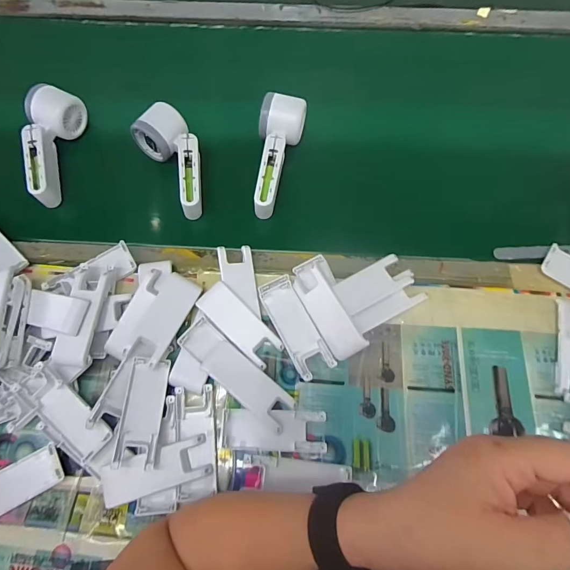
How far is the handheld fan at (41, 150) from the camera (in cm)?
49.6
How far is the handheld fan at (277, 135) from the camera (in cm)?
48.0
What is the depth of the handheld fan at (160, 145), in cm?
48.6
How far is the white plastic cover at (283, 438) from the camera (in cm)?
38.3
